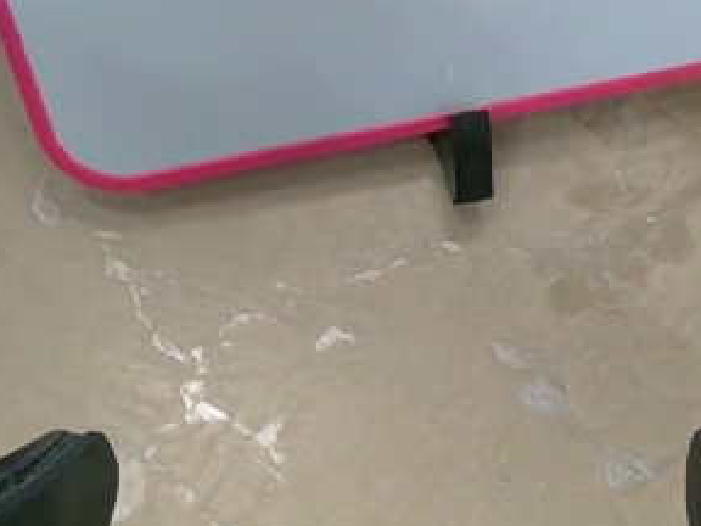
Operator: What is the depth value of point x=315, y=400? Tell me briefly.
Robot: Roughly 13.7 inches from the viewpoint.
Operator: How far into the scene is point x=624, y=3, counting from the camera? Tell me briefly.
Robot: Approximately 13.0 inches.
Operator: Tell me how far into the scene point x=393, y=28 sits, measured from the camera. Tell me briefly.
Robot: Estimated at 12.9 inches.
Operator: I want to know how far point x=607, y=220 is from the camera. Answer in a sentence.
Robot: It's roughly 14.3 inches from the lens.
